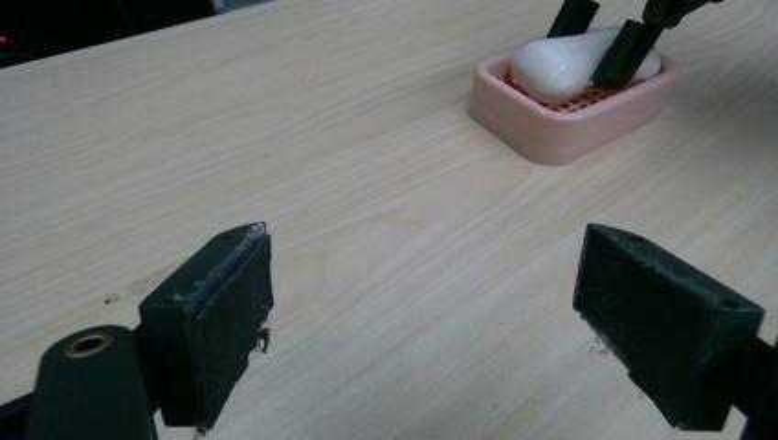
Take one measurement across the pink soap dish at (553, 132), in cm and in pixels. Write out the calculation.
Real size ≈ 12.7 cm
Edges: (468, 106), (657, 113)
Apparent size = √((657 − 468)² + (113 − 106)²) = 189 px
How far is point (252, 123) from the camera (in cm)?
28.2
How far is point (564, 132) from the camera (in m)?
0.23
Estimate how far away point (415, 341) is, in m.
0.17
